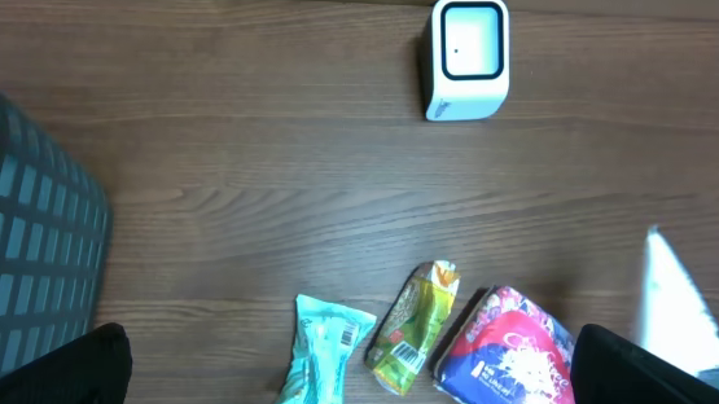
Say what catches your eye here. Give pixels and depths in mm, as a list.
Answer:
- scanner (469, 55): 471 mm

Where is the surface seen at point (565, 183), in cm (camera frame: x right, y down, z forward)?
(25.7, -2.4, 53.2)

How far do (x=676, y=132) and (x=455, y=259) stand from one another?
0.357 metres

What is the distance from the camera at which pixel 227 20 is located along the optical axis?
0.524m

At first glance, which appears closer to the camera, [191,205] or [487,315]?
[487,315]

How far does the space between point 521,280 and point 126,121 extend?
49.9 centimetres

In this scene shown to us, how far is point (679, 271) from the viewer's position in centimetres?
52.4

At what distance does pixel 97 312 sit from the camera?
434mm

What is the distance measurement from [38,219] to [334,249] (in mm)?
278

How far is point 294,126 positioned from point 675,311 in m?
0.508

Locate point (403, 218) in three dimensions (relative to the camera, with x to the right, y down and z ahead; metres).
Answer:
(0.051, 0.019, 0.496)

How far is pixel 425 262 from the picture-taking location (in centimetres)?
48.8

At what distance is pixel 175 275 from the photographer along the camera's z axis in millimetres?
451

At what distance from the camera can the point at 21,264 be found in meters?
0.275

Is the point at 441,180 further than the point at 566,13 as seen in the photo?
No

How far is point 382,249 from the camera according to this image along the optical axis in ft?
1.593

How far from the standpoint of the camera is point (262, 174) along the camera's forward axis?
487mm

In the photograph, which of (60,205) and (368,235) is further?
(368,235)
